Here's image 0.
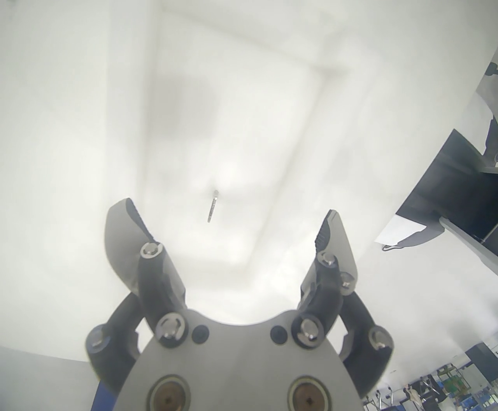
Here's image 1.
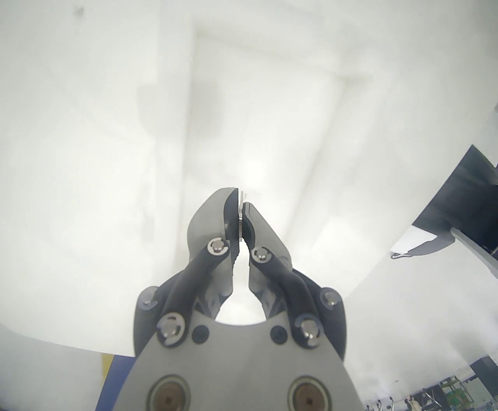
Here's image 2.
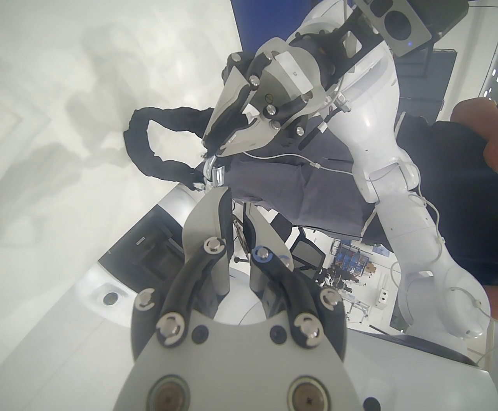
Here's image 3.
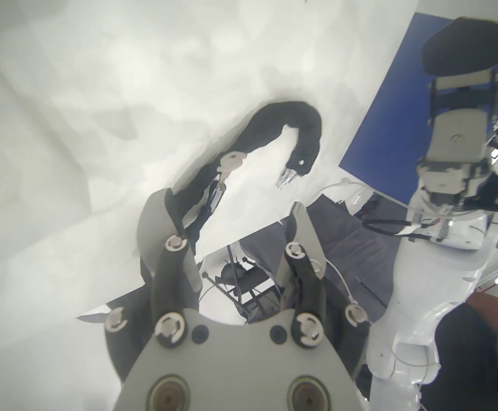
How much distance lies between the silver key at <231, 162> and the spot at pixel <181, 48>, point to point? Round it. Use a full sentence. From the silver key at <231, 162> to the spot at pixel <181, 48> it is 10 cm.
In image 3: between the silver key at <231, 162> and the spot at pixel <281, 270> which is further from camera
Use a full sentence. Between the silver key at <231, 162> and the spot at pixel <281, 270>, the object deeper in the scene is the silver key at <231, 162>.
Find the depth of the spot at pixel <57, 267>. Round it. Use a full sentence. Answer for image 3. The spot at pixel <57, 267> sits 18 cm from the camera.
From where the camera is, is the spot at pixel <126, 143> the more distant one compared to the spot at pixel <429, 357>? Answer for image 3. No.
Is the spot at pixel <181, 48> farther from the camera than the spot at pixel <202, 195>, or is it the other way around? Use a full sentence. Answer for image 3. Between the spot at pixel <181, 48> and the spot at pixel <202, 195>, the more distant from the lens is the spot at pixel <202, 195>.
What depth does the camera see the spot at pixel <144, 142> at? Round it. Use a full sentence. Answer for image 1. The spot at pixel <144, 142> is at a depth of 17 cm.
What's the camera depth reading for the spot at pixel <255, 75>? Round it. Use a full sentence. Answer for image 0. The camera depth at the spot at pixel <255, 75> is 15 cm.
